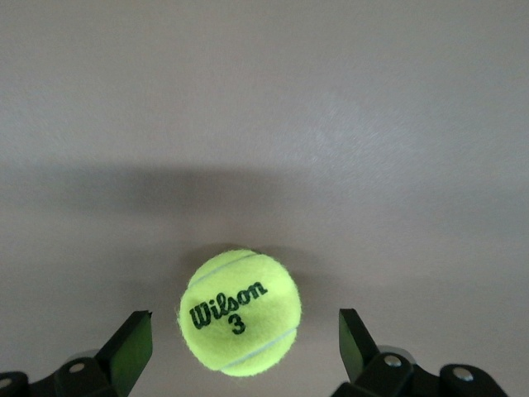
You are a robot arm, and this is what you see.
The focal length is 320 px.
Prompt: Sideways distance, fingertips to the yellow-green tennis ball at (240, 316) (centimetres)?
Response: Left: 0.2 centimeters.

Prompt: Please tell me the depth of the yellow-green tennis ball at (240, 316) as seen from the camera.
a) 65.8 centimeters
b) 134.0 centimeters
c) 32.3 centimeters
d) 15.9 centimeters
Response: d

